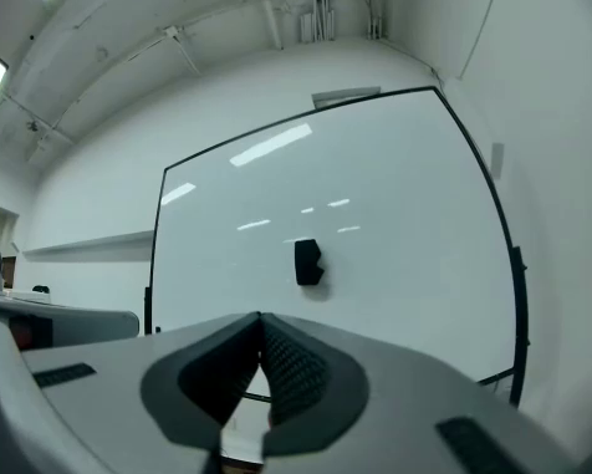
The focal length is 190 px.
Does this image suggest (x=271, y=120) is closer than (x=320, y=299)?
No

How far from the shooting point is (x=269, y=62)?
3.934ft

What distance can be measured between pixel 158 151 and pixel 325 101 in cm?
123.4

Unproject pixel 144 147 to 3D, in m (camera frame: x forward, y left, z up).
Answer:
(1.071, 1.165, 0.691)

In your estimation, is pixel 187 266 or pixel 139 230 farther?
pixel 139 230

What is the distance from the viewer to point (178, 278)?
57.9 centimetres

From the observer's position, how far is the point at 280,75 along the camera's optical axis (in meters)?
1.134

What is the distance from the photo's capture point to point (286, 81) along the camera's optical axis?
1107 mm

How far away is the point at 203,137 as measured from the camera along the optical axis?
1.031 m

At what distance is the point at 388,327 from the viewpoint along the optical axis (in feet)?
1.348

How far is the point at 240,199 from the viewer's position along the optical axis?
0.580m

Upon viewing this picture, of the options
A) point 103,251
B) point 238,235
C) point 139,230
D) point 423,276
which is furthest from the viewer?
point 103,251

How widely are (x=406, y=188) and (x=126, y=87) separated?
2629 mm

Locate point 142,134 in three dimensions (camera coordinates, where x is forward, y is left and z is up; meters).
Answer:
(1.125, 1.286, 0.860)

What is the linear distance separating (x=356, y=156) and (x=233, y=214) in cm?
41.9

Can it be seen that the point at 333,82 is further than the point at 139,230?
Yes

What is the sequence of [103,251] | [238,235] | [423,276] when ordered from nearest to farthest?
[423,276]
[238,235]
[103,251]

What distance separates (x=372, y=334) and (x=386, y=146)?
1.635 feet

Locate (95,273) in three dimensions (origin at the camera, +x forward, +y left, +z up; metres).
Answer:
(1.018, 1.616, -0.353)

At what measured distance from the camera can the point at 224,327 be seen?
3.68 inches

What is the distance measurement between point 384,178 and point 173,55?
212.9cm

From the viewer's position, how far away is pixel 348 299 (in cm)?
44.7

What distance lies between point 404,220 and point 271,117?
0.992 m
